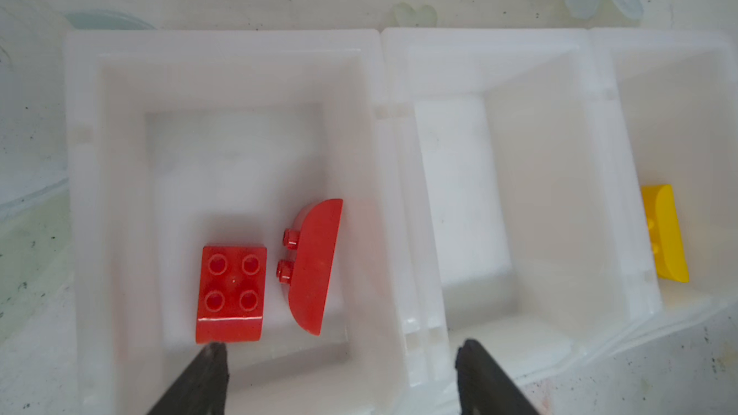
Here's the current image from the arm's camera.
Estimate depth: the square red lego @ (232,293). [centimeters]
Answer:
about 18.4 centimeters
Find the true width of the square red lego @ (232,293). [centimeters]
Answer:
about 3.1 centimeters
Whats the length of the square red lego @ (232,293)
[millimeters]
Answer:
about 46 millimeters
